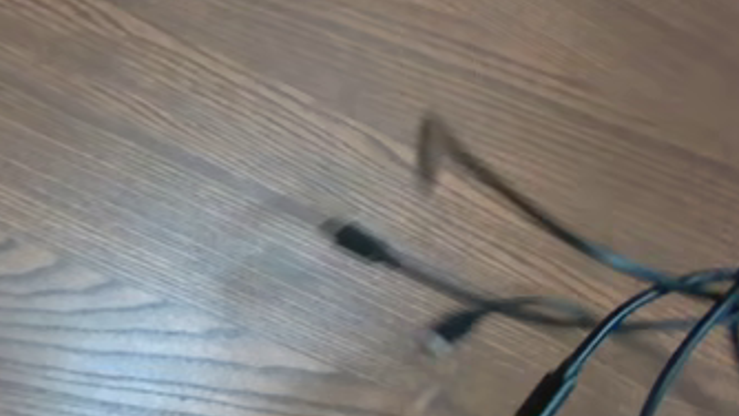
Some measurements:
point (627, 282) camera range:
57.1 centimeters
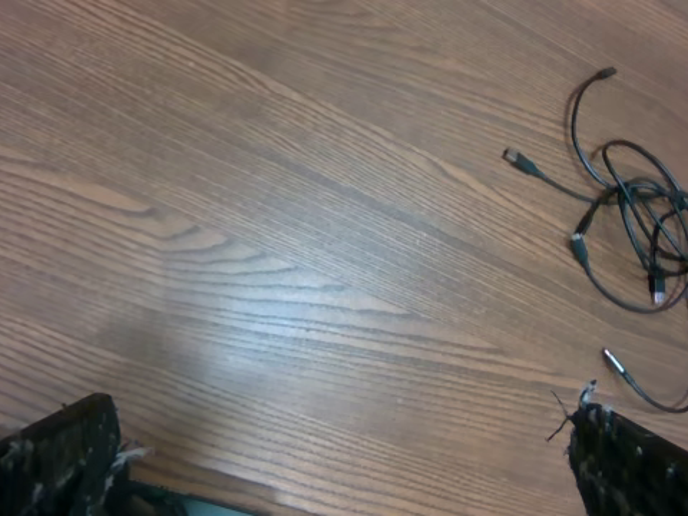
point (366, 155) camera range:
46.4 centimeters
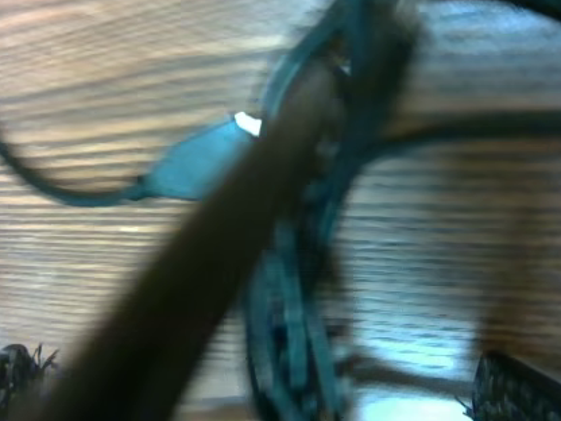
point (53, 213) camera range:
13.9 centimeters
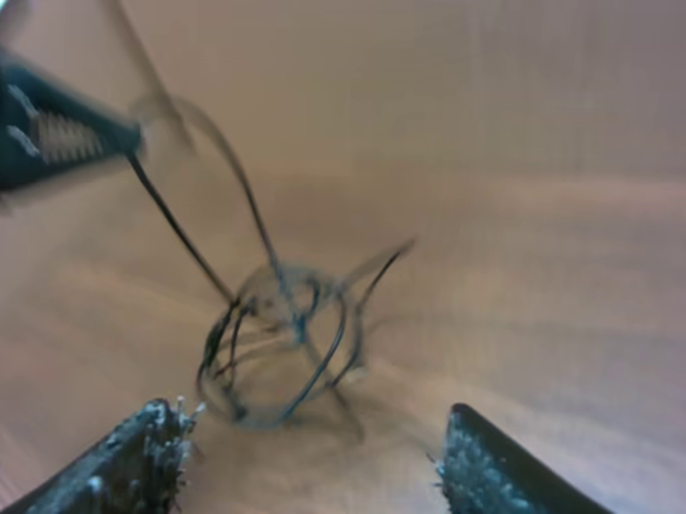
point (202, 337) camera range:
66.8 centimeters
